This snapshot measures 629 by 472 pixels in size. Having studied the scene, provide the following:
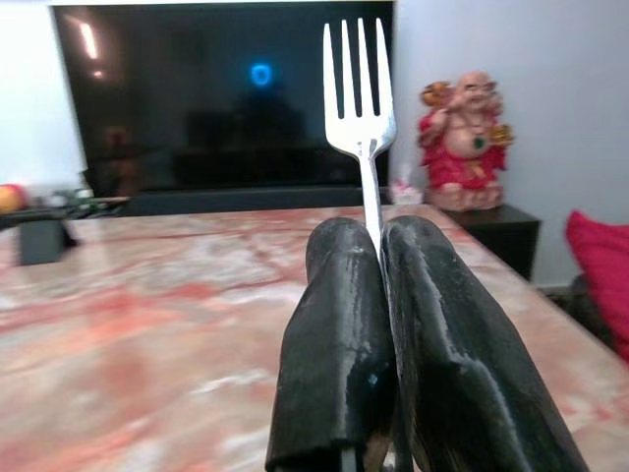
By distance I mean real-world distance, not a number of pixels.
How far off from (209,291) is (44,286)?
23.4 cm

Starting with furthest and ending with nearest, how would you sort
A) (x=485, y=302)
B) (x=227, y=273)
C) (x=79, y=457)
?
(x=227, y=273)
(x=79, y=457)
(x=485, y=302)

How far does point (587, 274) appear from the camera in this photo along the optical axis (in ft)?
2.77

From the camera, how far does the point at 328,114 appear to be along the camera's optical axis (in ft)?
0.43

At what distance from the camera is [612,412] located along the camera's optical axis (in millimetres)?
284

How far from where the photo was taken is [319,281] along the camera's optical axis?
0.07 meters

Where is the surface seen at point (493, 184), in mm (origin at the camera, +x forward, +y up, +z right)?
(1373, 157, 640)

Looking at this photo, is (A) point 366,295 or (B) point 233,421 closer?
(A) point 366,295

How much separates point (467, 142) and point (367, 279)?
1.38 m

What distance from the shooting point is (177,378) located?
33.6 cm

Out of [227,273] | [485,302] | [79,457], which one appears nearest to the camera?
[485,302]

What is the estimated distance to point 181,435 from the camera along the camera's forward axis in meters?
0.28

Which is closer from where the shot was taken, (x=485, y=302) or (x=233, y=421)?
(x=485, y=302)

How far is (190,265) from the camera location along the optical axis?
0.57m

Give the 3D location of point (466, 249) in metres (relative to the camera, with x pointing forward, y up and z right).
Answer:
(0.595, -0.031, 0.235)

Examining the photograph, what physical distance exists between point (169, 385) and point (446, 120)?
1228 millimetres

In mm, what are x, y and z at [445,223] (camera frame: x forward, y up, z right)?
(750, 10, 256)

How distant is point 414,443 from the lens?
0.227ft

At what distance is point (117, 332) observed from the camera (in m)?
0.41

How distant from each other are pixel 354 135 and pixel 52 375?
1.205 feet

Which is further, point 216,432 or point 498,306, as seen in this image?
point 216,432

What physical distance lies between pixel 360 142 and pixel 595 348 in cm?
36.4

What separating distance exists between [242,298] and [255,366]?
0.431 ft
